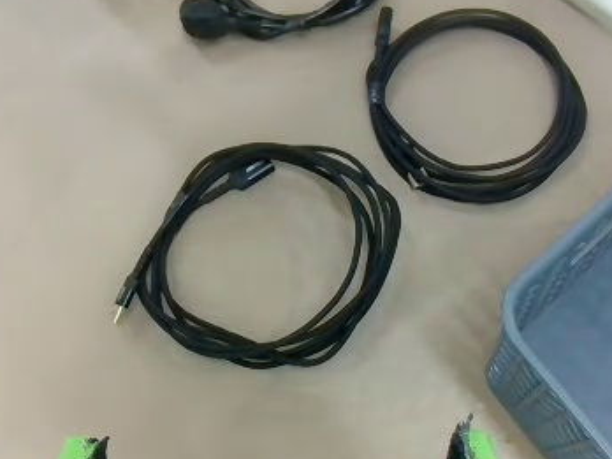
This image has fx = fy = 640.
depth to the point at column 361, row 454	0.377 m
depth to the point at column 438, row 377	0.391 m
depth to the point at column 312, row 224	0.443 m
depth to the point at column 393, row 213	0.416 m
